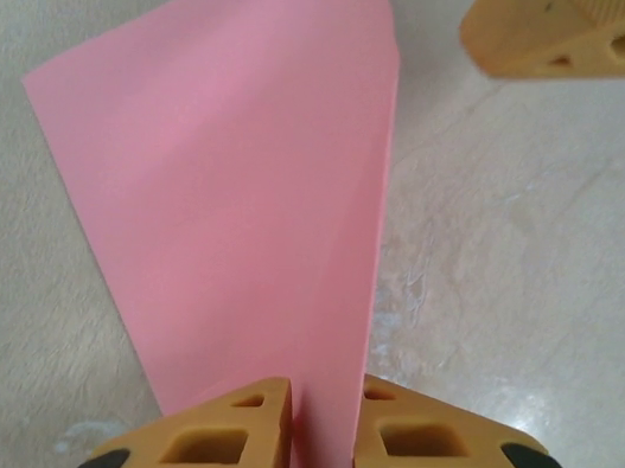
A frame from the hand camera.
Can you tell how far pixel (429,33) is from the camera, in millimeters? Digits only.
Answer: 167
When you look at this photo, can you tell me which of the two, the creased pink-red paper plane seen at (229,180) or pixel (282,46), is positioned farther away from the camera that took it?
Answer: pixel (282,46)
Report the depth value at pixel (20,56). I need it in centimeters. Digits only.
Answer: 13.3
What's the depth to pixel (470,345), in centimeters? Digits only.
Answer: 12.6
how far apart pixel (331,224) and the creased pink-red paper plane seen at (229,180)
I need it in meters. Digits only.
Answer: 0.031
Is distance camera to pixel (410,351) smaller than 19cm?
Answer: Yes
